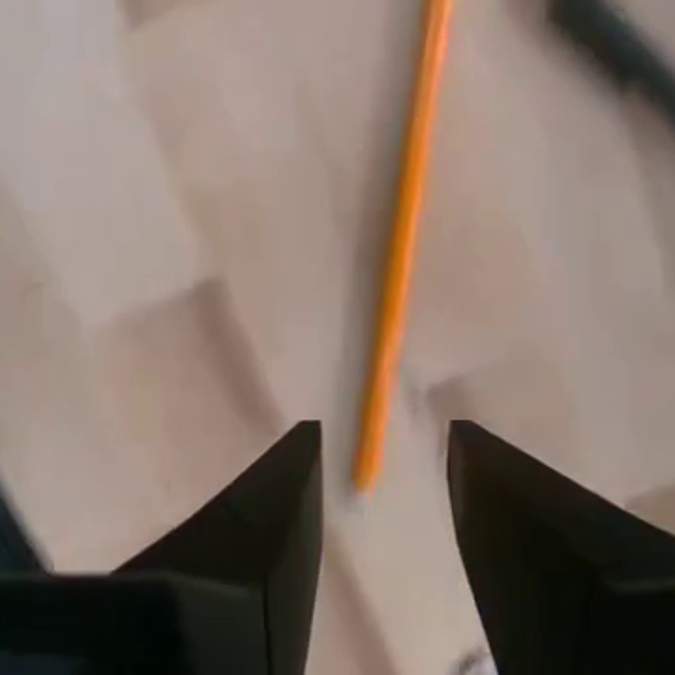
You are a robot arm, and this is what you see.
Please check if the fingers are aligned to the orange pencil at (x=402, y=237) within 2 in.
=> Yes.
